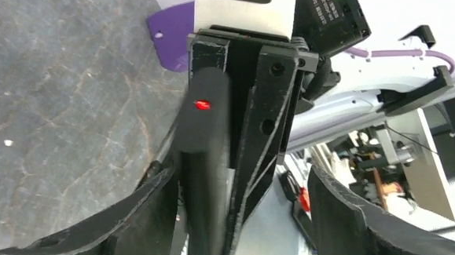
### hmm, the red light seen at <202, 104>... left of my hand or right?
Options: left | right
left

